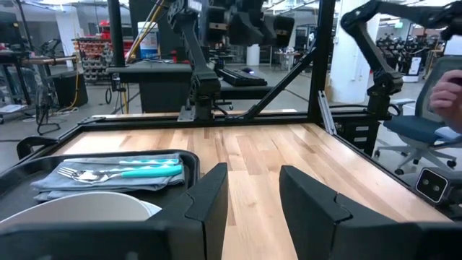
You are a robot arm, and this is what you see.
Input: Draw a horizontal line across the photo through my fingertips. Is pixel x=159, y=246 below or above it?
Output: below
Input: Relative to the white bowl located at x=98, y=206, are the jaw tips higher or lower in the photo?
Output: higher
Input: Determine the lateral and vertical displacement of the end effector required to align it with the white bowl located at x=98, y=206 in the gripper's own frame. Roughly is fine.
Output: left: 173 millimetres, down: 124 millimetres
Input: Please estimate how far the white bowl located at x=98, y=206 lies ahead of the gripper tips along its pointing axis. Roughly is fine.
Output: 135 millimetres
